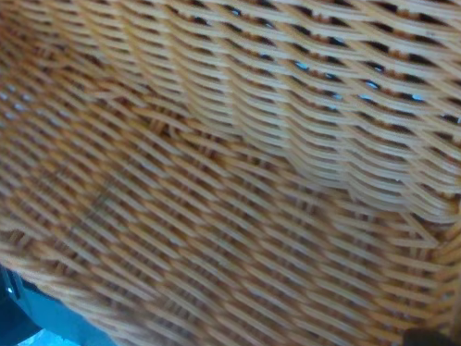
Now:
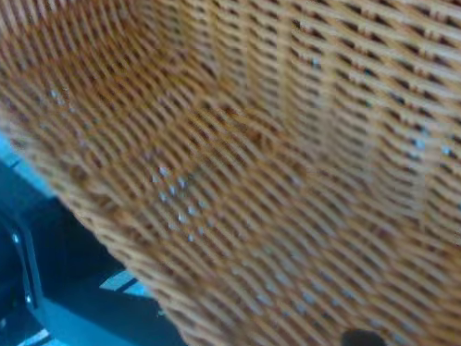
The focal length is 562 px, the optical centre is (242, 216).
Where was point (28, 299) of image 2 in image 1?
[9, 290]
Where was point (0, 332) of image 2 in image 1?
out of view
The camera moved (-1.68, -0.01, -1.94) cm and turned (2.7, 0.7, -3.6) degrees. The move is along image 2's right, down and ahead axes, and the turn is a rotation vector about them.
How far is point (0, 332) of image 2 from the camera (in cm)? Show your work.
Match in image 1: out of view, so can't triangulate
Estimated depth: about 46.4 cm
